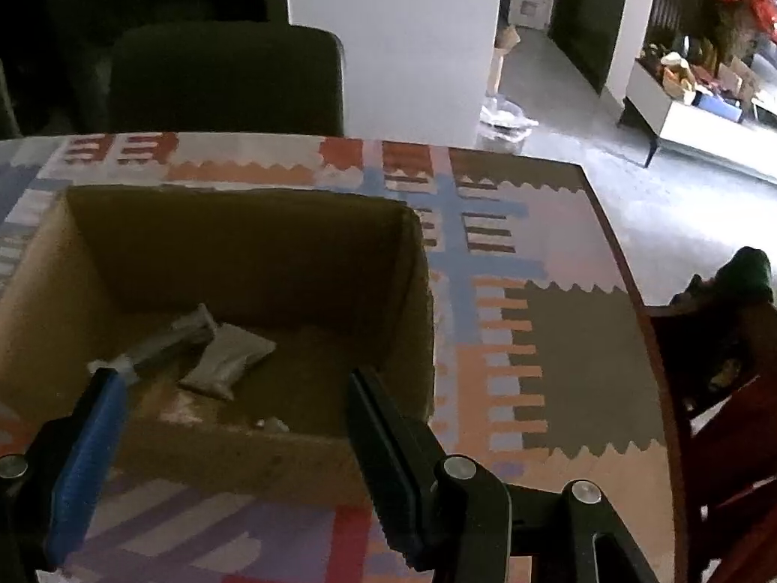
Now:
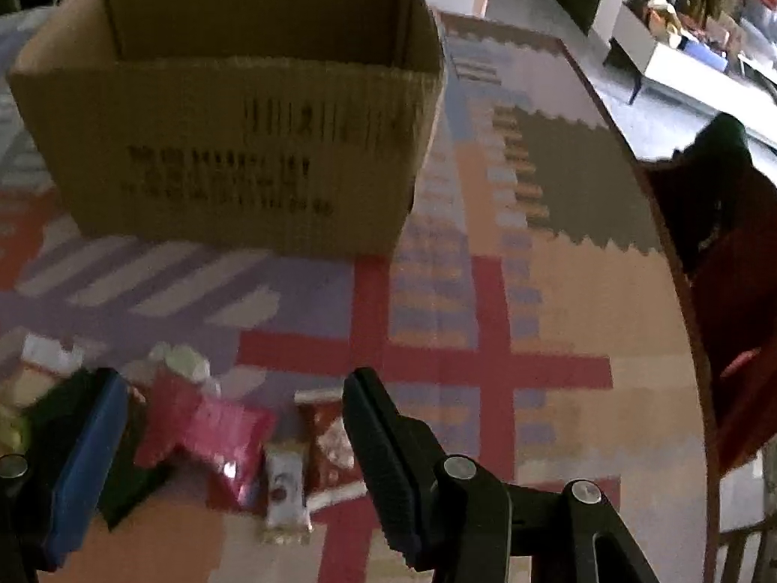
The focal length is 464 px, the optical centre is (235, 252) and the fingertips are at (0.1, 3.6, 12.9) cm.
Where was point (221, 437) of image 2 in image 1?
out of view
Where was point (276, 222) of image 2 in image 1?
[260, 469]
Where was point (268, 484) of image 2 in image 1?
out of view
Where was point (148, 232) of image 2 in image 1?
[135, 471]
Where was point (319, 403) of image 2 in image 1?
out of view
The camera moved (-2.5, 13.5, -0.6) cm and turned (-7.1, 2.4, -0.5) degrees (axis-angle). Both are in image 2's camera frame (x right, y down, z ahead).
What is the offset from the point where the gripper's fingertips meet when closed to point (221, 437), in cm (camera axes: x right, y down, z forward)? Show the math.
Same point in image 1: out of view, so can't triangulate
Depth by eye ≈ 22.8 cm
Right of the camera ≈ -0.7 cm
Down from the camera ≈ 9.6 cm
Offset = (right, down, depth) - fingertips = (-0.7, 9.6, 22.8) - (0.1, 3.6, 12.9) = (-0.8, 6.0, 9.9) cm
Is that point where the fingertips would close? no
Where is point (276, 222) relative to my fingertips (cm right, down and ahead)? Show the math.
Same point in image 1: (260, 469)
Lens distortion: too large to triangulate
Depth by eye ≈ 28.9 cm
Right of the camera = (x - centre x) * depth / focal length = (276 - 235) * 28.9 / 464 = 2.6 cm
Down from the camera = (y - centre y) * depth / focal length = (222 - 252) * 28.9 / 464 = -1.9 cm
Offset = (right, down, depth) - fingertips = (2.6, -1.9, 28.9) - (0.1, 3.6, 12.9) = (2.5, -5.5, 16.0) cm
Is that point where the fingertips would close? no
